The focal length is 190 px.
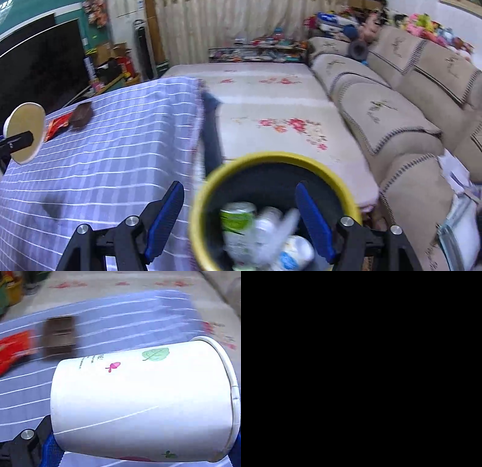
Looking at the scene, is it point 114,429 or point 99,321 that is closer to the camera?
point 114,429

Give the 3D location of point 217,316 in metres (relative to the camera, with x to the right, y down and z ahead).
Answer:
(0.745, -0.396, 1.264)

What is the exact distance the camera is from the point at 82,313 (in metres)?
0.345

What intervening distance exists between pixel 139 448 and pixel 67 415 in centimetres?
3.4

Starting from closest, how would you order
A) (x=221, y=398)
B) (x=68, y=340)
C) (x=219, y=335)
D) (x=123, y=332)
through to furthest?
(x=221, y=398) → (x=68, y=340) → (x=123, y=332) → (x=219, y=335)

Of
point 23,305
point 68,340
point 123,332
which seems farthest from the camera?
point 23,305

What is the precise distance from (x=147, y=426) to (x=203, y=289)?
1864 mm

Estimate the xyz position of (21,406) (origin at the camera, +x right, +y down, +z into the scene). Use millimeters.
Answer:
(-142, 56, 237)

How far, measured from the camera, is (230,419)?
0.068m

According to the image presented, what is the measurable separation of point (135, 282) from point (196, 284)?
626 mm

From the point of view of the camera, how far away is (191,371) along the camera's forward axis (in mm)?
80

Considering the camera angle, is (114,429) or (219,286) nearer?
(114,429)

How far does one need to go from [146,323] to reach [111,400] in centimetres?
28.5

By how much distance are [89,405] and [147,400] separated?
2.4 cm

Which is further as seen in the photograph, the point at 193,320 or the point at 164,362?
the point at 193,320

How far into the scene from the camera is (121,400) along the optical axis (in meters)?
0.076

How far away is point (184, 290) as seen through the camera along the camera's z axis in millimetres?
1549

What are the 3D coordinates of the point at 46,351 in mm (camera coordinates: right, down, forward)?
(-125, -26, 299)

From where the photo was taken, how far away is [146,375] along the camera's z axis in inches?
3.23

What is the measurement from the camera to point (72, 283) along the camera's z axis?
68.53 inches

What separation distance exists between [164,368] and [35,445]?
7.0 cm

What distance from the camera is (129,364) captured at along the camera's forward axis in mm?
88

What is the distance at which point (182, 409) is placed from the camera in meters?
0.072
